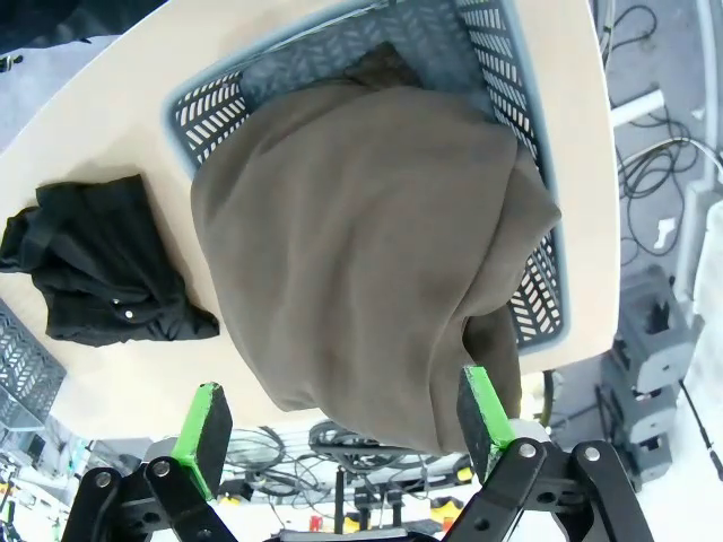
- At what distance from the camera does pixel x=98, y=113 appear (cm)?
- 34.1 cm.
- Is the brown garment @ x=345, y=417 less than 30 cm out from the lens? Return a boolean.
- True
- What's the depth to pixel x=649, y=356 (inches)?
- 50.0 in.
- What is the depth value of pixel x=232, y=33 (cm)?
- 29.9 cm.
